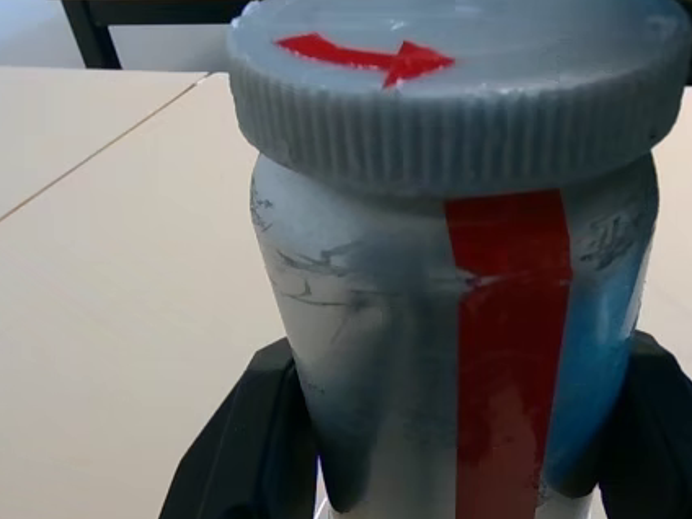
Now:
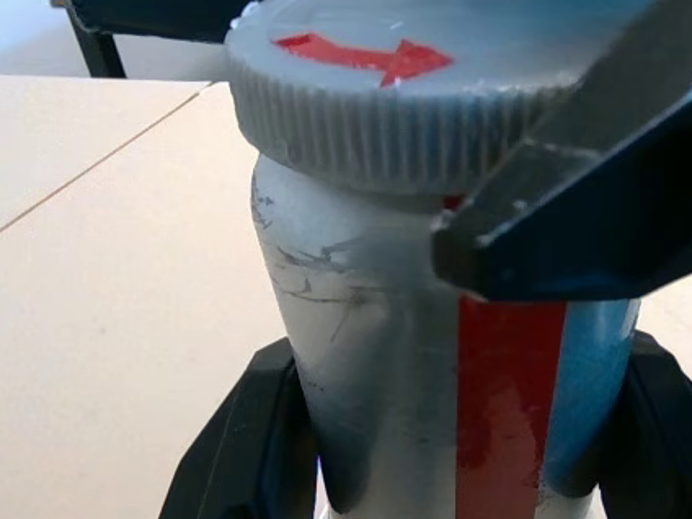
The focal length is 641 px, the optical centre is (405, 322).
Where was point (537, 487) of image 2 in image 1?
on the gripper
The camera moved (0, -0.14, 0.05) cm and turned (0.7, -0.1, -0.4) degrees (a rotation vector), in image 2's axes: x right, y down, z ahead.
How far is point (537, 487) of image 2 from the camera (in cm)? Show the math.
Match in image 1: it moves with the camera, so can't triangulate
Depth by eye ≈ 10.1 cm
